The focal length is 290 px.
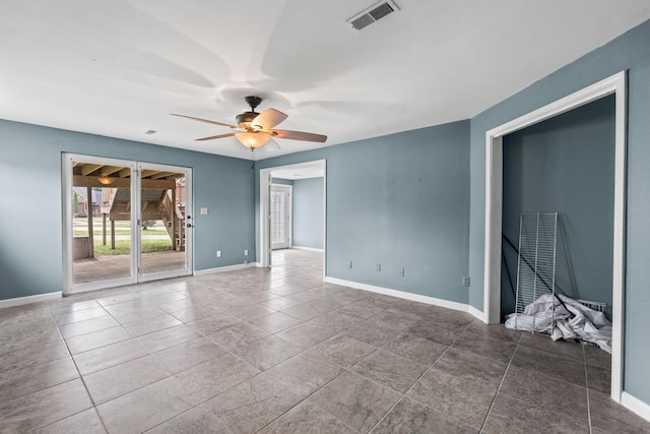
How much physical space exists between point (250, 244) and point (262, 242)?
0.32 metres

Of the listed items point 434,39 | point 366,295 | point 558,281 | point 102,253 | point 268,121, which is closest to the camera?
point 434,39

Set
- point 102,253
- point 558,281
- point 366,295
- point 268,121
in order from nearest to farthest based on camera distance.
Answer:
point 268,121 < point 558,281 < point 366,295 < point 102,253

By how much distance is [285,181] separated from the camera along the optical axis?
10.0 metres

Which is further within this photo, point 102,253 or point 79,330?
point 102,253

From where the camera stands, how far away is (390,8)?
1.73m

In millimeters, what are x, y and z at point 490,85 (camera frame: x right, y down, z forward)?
(1611, -1279, 2828)

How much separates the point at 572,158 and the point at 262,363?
12.9 ft

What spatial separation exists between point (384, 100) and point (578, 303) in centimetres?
309

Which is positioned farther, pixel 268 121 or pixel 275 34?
pixel 268 121

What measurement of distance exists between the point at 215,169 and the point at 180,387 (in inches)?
190

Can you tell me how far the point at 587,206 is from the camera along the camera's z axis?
3.21 metres

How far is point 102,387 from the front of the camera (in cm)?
215

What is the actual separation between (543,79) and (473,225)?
5.71 ft

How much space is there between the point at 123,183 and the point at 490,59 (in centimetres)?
570

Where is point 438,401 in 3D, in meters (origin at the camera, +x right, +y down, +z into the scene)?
(0.79, 1.29, 2.02)

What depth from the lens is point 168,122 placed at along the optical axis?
402 cm

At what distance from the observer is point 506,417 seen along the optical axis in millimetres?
1868

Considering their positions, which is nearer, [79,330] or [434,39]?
[434,39]

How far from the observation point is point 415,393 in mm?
2102

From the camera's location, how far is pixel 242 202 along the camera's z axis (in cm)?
670

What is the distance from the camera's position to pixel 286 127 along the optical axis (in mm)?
4203

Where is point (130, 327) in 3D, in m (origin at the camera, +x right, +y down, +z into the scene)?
(-2.18, 1.24, 3.25)
